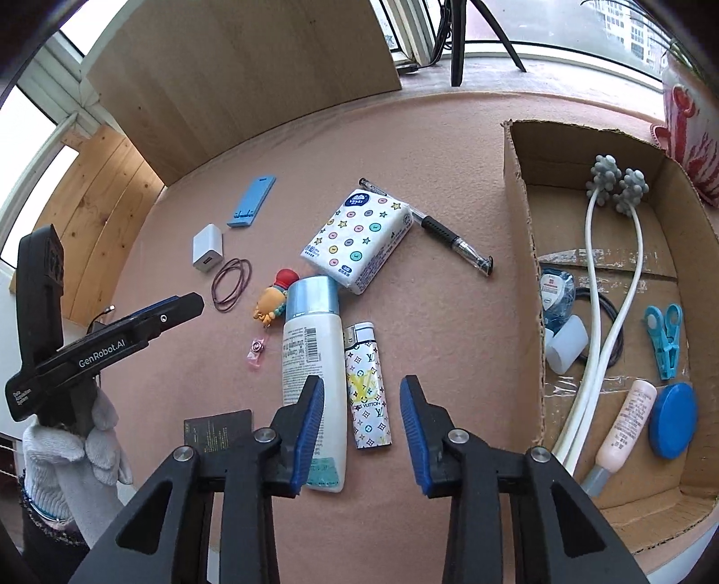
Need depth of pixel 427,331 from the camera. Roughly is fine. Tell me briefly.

Pixel 427,331 has a depth from the camera of 0.18 meters.

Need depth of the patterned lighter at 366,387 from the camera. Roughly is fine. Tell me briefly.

The patterned lighter at 366,387 has a depth from the camera of 0.17 meters.

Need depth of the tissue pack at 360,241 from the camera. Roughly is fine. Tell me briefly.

The tissue pack at 360,241 has a depth from the camera of 0.19 meters.

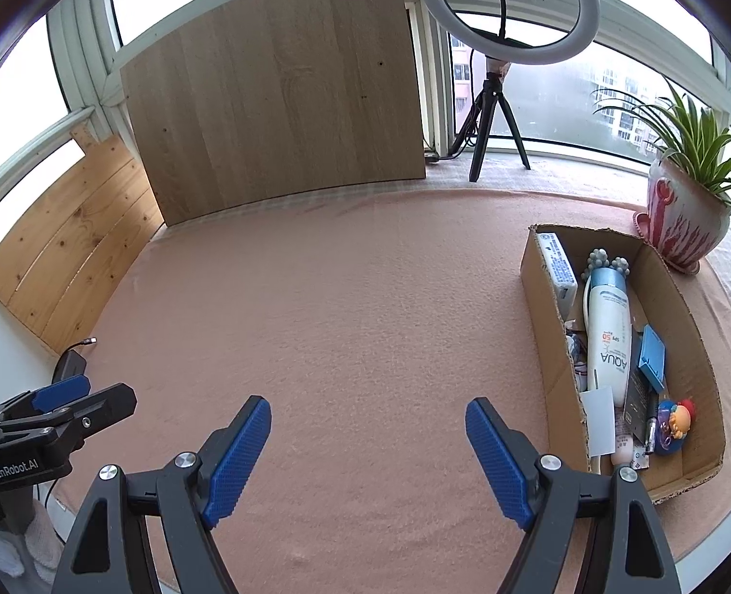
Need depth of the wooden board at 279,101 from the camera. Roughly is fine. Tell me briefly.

The wooden board at 279,101 has a depth from the camera of 0.40 meters.

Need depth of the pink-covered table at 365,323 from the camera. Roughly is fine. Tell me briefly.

The pink-covered table at 365,323 has a depth from the camera of 0.29 meters.

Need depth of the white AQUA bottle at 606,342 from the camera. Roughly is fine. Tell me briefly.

The white AQUA bottle at 606,342 has a depth from the camera of 0.18 meters.

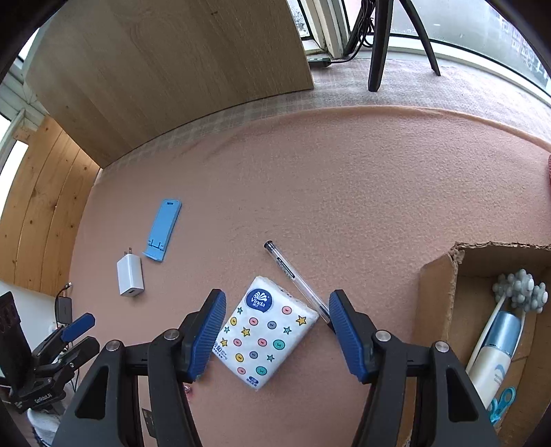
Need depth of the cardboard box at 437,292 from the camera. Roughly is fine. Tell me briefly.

The cardboard box at 437,292 has a depth from the camera of 0.09 meters.

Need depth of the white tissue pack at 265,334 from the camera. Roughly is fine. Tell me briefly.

The white tissue pack at 265,334 has a depth from the camera of 0.14 meters.

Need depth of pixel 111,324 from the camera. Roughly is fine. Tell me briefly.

Pixel 111,324 has a depth from the camera of 0.24 meters.

